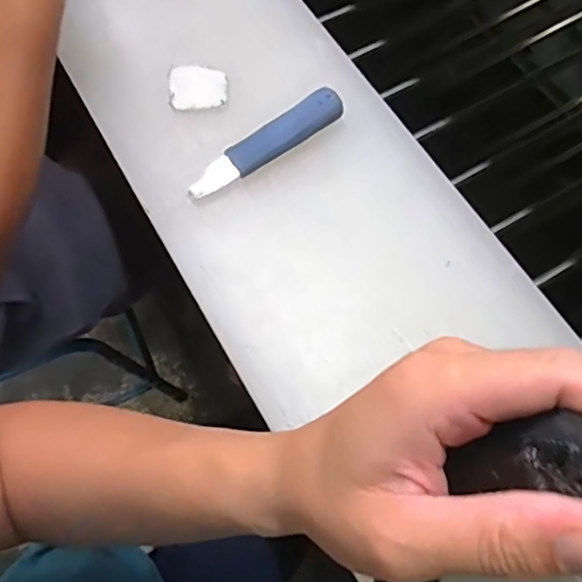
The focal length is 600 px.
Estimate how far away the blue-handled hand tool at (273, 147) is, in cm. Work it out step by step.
Edges: (189, 192), (339, 96)
Physical span across the view ~ 15.9 cm
Apparent span = sqrt((339 - 189)**2 + (192 - 96)**2) = 178 px
Distance from the camera = focal length * physical span / apparent span = 600 * 15.9 / 178 = 53.6 cm
